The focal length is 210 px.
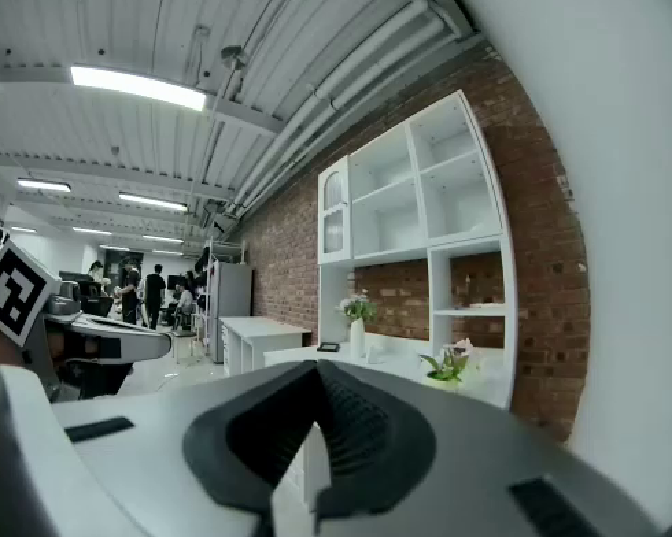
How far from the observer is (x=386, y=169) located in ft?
3.938

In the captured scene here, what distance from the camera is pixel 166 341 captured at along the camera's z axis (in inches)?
6.39

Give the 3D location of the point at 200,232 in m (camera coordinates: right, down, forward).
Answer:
(-2.990, -0.809, 3.984)

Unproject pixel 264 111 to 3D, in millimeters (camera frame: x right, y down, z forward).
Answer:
(-691, -1580, 1684)

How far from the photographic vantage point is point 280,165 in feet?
6.834

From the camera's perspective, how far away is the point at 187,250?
3.922 meters

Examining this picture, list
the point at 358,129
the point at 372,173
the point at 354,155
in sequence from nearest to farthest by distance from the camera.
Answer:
the point at 354,155, the point at 372,173, the point at 358,129

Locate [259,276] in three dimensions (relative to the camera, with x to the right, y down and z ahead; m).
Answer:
(-1.111, 0.115, 2.888)

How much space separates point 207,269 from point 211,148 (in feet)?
6.017

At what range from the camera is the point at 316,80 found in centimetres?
139.1

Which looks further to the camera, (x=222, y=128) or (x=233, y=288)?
(x=233, y=288)

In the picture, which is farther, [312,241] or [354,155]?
[312,241]

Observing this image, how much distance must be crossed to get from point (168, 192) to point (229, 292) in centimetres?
230.9

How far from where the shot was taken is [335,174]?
3.983ft

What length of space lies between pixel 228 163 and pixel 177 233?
2535 mm

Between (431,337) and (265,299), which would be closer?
(431,337)

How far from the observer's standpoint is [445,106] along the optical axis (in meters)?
0.710

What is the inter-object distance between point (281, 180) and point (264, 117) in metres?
0.885

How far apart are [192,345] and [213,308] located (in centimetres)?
91.1

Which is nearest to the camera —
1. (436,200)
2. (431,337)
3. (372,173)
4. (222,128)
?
(431,337)

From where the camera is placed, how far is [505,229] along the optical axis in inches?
22.09

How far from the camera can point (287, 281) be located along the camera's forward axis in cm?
221.8

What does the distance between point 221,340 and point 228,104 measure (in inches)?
112.84
